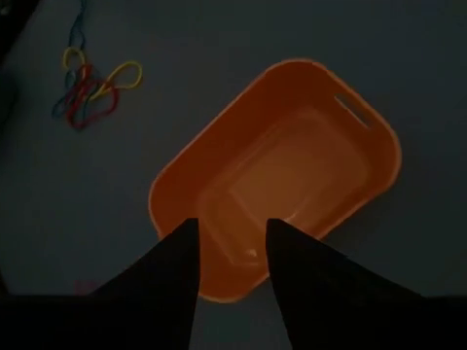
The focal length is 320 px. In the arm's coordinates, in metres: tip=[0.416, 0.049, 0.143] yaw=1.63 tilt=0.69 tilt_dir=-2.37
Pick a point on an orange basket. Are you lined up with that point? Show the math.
Orange basket: at (293, 158)
Going straight down, the gripper lands at: (312, 226)
Error right in the picture ≈ -0.013 m
Error up in the picture ≈ 0.053 m
Picture right, in the arm's axes = (cos(yaw), sin(yaw)) = (cos(1.63), sin(1.63)) = (-0.059, 0.998)
Picture up, in the arm's axes = (-sin(yaw), cos(yaw)) = (-0.998, -0.059)
Move = error right × picture right + error up × picture up = -0.013 × (-0.059, 0.998) + 0.053 × (-0.998, -0.059) = (-0.052, -0.016) m
Goal = tip + move = (0.416, 0.049) + (-0.052, -0.016) = (0.364, 0.033) m
Length of the move = √((-0.052)² + (-0.016)²) = 0.054 m
Lined up (within 0.02 m)? 0.054 ≥ 0.02, so no
